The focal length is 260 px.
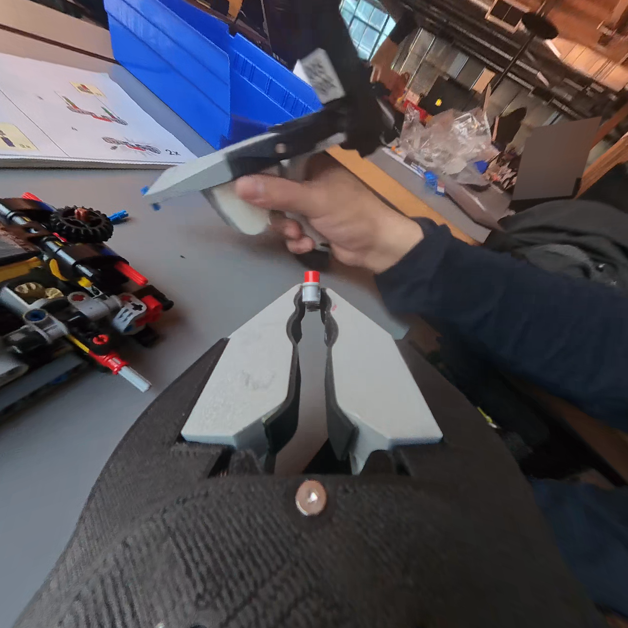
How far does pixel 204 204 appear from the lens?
26.5 centimetres

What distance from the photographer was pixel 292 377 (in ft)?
0.262

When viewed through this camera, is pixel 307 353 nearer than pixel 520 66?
Yes

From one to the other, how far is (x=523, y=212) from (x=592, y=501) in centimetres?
94.4

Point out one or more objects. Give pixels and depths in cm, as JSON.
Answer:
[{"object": "grey table", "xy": [220, 278], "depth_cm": 21.0}, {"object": "blue bin", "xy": [203, 68], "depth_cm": 31.0}]

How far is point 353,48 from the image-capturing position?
0.609 ft

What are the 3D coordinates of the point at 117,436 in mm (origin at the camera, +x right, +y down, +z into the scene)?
(-89, 55, 119)

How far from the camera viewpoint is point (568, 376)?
0.239 m

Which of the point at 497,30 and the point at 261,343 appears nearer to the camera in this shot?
the point at 261,343

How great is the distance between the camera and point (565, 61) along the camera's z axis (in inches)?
173.57

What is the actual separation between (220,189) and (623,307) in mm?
343

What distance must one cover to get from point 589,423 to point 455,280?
32.3 centimetres

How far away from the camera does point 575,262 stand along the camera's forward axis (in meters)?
0.714

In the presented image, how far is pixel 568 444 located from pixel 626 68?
7286 millimetres

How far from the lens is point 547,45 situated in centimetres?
428.0

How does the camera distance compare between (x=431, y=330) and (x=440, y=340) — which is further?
(x=440, y=340)

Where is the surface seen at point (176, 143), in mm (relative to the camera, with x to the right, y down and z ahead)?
(-164, -204, 315)

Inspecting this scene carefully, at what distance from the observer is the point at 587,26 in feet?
13.517
